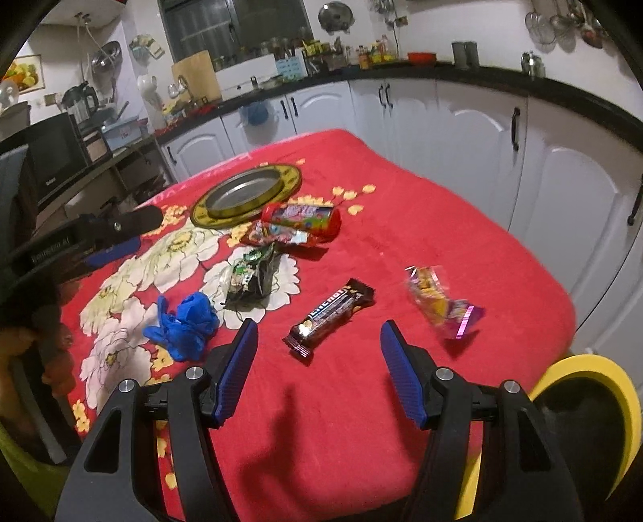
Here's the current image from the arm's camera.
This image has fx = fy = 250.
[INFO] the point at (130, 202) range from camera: 88 centimetres
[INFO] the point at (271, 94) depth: 121 centimetres
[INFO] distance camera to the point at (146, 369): 18 centimetres
